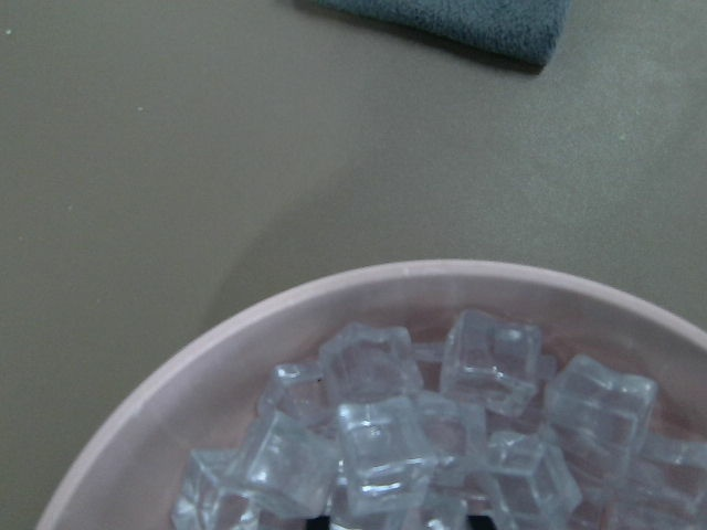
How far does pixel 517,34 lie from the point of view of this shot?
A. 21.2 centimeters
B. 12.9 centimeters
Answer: A.
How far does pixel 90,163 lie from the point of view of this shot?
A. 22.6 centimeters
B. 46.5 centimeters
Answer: A.
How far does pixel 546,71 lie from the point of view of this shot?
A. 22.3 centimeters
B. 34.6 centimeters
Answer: A.
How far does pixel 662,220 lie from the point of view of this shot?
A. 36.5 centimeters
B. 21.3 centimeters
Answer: B.
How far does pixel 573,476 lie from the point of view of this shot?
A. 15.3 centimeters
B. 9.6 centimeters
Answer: A.
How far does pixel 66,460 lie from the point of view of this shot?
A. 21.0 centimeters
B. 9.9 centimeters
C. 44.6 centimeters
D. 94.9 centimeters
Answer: A.
